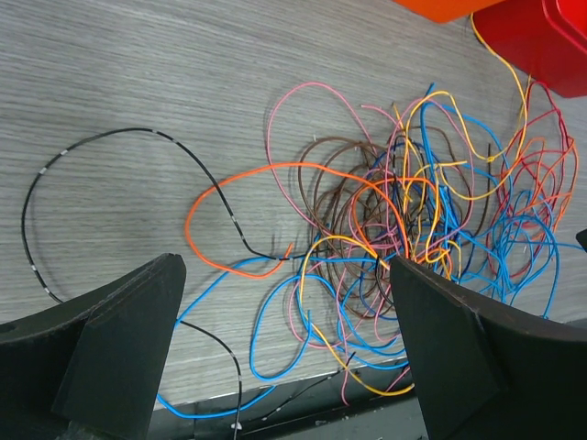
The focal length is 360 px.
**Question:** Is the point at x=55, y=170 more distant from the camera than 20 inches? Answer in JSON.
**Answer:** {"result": false}

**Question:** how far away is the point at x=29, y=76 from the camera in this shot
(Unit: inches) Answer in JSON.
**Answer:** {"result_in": 6.4}

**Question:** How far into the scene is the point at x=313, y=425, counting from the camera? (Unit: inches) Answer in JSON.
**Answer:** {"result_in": 10.9}

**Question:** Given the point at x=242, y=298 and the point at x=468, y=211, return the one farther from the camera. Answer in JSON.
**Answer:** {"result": "point at x=468, y=211"}

